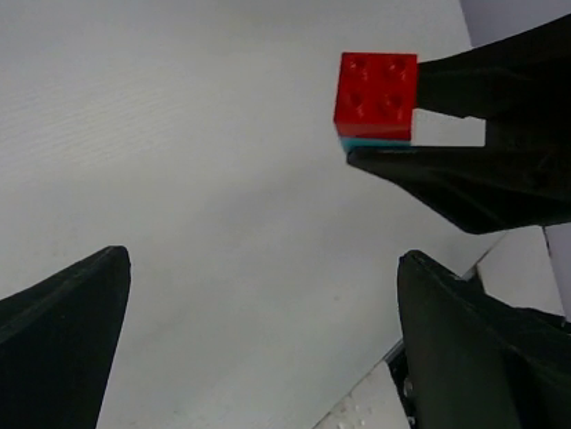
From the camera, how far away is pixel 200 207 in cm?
44.1

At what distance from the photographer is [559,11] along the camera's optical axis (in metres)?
0.670

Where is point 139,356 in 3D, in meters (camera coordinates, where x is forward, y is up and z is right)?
(0.406, -0.107, -0.109)

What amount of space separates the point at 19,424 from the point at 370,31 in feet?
1.840

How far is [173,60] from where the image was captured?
42.7 centimetres

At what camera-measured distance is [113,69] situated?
39.5 cm

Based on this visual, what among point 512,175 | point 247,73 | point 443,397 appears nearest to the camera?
point 443,397

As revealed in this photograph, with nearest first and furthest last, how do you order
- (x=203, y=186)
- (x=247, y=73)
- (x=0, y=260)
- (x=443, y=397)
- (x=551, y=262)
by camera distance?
(x=443, y=397) → (x=0, y=260) → (x=203, y=186) → (x=247, y=73) → (x=551, y=262)

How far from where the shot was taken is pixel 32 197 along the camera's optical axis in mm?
358

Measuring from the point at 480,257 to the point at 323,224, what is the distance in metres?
0.288

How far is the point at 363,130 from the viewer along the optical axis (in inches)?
8.54

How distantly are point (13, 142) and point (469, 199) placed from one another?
0.939ft

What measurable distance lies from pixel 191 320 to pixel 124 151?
0.144 metres

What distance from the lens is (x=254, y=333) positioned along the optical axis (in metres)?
0.475

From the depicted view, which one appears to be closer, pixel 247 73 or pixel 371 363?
pixel 247 73

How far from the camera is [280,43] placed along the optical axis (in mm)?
499

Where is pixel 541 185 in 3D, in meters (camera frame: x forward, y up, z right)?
(0.209, 0.011, 0.099)

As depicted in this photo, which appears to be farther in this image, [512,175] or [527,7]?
[527,7]

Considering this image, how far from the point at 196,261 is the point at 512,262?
1.672ft

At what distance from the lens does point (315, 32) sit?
528mm

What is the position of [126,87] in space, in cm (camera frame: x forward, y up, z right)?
(40.1, 9.6, -12.0)

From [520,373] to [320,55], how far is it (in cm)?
49.3
